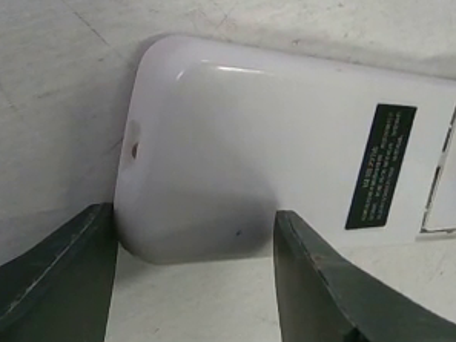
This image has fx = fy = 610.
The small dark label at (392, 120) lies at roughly 0.165 m from the camera.
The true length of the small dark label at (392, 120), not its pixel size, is 0.036 m.
